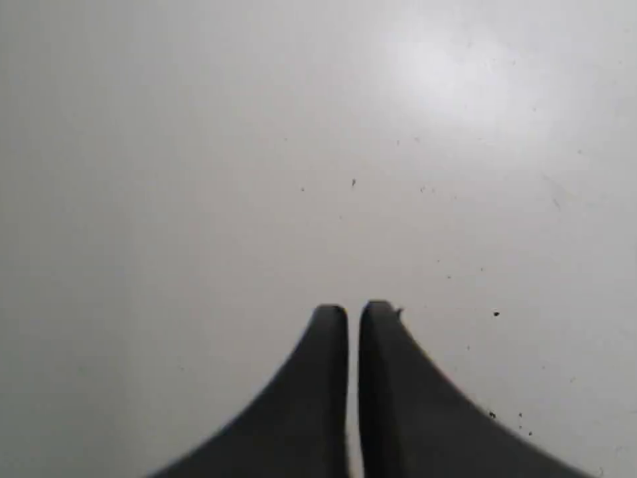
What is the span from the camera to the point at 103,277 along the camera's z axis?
1.084ft

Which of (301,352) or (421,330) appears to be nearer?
(301,352)

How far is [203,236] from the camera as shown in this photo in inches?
13.04

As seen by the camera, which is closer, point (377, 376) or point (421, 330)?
point (377, 376)

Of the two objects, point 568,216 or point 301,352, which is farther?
point 568,216

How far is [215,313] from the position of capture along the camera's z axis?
1.062 feet

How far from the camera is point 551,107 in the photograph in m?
0.336

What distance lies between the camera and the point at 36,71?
1.158 feet

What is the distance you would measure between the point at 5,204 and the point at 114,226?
6.2cm

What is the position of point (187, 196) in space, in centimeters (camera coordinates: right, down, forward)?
(-7.3, -2.4, 33.6)

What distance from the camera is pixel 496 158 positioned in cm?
33.2

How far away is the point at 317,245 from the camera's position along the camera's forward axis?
1.075 ft

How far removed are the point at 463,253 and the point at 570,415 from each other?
96mm

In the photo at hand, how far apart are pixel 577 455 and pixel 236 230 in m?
0.210

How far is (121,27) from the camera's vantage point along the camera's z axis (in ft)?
1.167

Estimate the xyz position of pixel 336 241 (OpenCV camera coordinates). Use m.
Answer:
(0.010, 0.002, 0.328)

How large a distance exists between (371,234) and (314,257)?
34 millimetres

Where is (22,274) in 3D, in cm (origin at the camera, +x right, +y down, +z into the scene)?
(-15.9, 1.9, 33.3)

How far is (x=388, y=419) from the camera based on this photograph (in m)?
0.077

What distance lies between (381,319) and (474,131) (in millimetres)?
251

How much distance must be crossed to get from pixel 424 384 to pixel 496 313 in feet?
0.804
